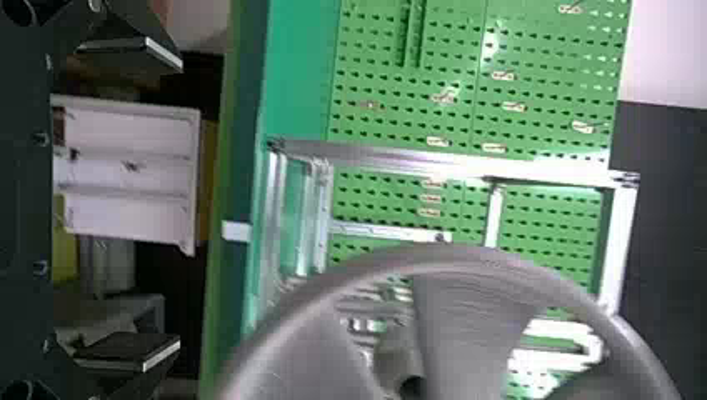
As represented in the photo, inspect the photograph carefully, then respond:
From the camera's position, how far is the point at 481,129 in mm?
1252

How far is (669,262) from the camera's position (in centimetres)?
134.6

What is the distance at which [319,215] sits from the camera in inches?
48.62

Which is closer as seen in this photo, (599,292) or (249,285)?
(249,285)

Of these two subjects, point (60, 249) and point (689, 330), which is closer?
point (60, 249)

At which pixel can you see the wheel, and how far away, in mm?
(466, 275), 223 mm

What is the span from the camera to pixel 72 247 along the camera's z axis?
1.159m

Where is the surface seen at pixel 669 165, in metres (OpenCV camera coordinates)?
(1.173, -0.136, 1.319)

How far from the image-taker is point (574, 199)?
127.3 cm

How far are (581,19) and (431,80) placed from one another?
0.558 m

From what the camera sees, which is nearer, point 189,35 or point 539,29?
point 539,29

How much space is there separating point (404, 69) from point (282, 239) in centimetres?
84.0

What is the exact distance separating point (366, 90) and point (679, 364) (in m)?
1.589

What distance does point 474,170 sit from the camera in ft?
1.426

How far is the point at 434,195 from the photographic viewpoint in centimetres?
126.7

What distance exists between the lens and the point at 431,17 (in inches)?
48.27

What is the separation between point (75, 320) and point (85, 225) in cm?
29.6

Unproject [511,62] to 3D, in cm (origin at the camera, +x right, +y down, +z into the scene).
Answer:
(54.8, -48.5, 123.7)
